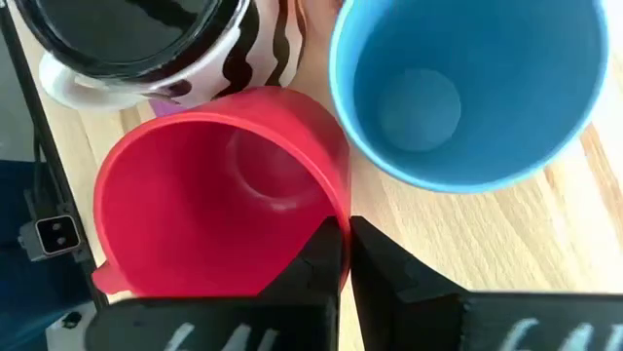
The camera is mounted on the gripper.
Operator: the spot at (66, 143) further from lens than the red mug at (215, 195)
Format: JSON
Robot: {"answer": true}
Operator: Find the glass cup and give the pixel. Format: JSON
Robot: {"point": null}
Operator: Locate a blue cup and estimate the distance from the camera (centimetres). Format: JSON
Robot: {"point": [458, 88], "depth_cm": 18.3}
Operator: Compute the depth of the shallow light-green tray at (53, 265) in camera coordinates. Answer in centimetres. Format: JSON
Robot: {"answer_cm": null}
